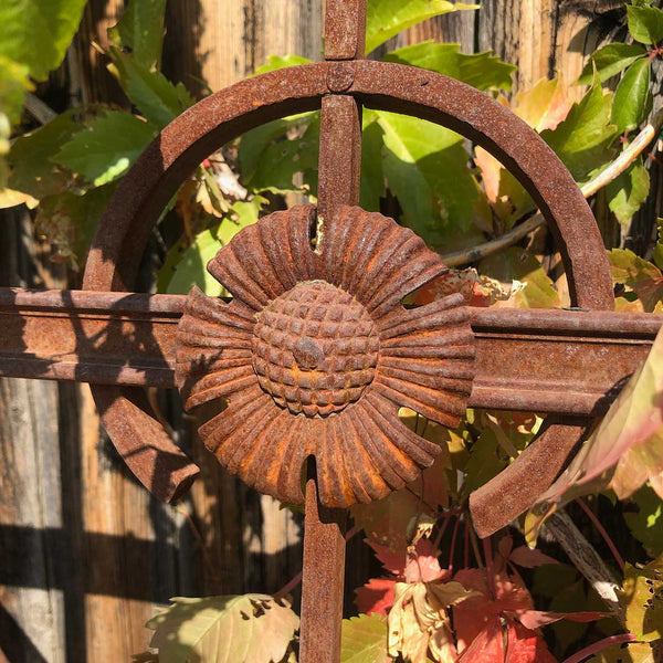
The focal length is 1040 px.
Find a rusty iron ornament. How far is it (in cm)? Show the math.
Location: (324, 356)
Edge pixels: (311, 206), (330, 506)
Apparent size = sqrt((330 - 311)**2 + (506 - 206)**2) = 301 px
Actual size ~ 9.3 cm
Distance from the camera = focal length * actual size / apparent size = 1040 * 9.3 / 301 = 32.1 cm
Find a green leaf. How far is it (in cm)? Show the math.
Location: (458, 64)
Edge pixels: (387, 53), (511, 76)
Apparent size = sqrt((511 - 387)**2 + (76 - 53)**2) = 126 px
Actual size ~ 5.2 cm
Distance from the camera = focal length * actual size / apparent size = 1040 * 5.2 / 126 = 42.9 cm
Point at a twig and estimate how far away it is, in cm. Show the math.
Location: (586, 560)
Edge pixels: (554, 513), (624, 622)
Apparent size = sqrt((624 - 554)**2 + (622 - 513)**2) = 130 px
Actual size ~ 5.5 cm
Distance from the camera = focal length * actual size / apparent size = 1040 * 5.5 / 130 = 44.0 cm
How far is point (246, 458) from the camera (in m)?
0.332
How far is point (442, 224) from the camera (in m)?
0.445
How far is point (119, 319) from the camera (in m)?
0.361
